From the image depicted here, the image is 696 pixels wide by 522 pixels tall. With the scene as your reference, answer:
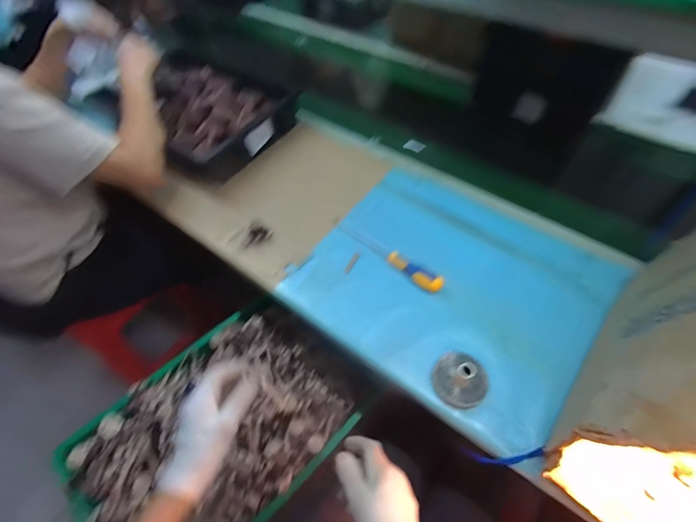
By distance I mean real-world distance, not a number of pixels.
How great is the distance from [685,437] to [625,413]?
3.04 inches

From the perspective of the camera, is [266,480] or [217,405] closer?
[217,405]

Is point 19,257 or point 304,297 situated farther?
point 19,257

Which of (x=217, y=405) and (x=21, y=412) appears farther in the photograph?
(x=21, y=412)

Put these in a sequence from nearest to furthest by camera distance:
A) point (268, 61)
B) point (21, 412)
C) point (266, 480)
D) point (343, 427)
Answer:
point (266, 480) → point (343, 427) → point (21, 412) → point (268, 61)

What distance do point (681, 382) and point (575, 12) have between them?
62.7cm

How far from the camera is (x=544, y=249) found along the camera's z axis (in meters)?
0.65

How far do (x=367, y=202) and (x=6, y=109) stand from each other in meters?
0.62

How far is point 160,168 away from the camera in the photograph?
27.48 inches

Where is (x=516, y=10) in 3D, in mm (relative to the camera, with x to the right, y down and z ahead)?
(305, -454, 600)

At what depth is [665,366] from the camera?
327mm

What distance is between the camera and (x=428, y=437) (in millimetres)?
657

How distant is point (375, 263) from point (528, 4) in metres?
0.54

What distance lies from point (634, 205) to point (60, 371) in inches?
72.03

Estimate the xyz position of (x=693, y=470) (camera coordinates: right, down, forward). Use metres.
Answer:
(0.423, 0.256, 0.397)

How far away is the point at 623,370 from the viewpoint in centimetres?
38.3

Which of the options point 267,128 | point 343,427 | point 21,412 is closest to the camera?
point 343,427

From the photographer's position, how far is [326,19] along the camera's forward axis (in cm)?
120.9

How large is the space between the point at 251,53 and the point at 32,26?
2.551 ft

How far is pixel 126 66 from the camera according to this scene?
0.69 meters

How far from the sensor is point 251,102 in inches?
32.56

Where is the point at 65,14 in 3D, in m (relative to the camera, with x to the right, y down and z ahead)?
(-0.653, -0.570, 0.779)

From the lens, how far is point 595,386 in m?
0.41
